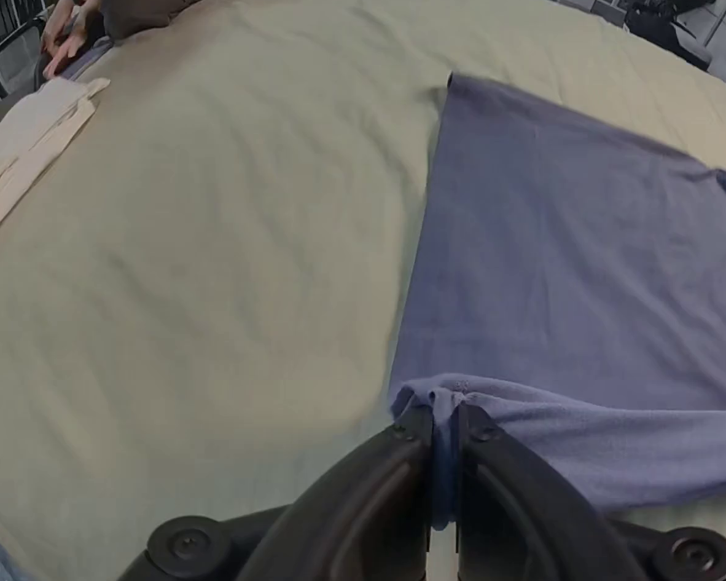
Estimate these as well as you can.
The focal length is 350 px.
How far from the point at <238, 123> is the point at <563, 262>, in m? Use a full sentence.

Going straight from the point at <563, 262> to the point at <238, 123> covers 0.315 m.

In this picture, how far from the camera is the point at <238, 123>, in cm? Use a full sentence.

Relative to the camera, the point at <238, 123> sits at a depth of 30.1 cm.

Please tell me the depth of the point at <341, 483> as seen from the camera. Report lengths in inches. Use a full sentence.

The camera sees the point at <341, 483> at a depth of 2.9 in.

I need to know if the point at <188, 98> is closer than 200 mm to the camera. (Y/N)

N

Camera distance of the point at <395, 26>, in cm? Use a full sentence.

The point at <395, 26> has a depth from the camera of 40.7 cm.

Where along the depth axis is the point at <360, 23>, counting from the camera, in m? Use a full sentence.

From the viewpoint of this photo, the point at <360, 23> is 0.410 m away.

